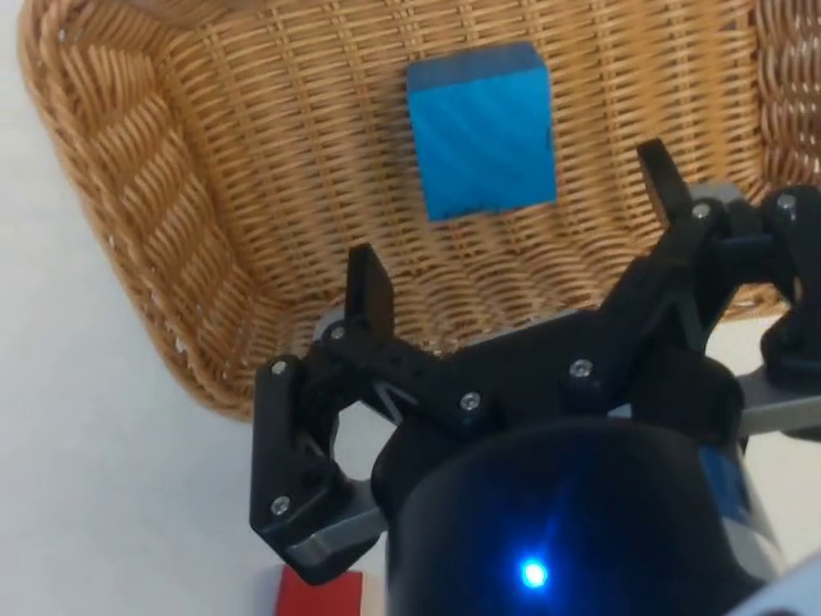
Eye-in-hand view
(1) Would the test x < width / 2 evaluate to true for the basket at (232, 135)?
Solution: Yes.
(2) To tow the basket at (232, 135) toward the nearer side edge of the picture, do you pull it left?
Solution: Yes.
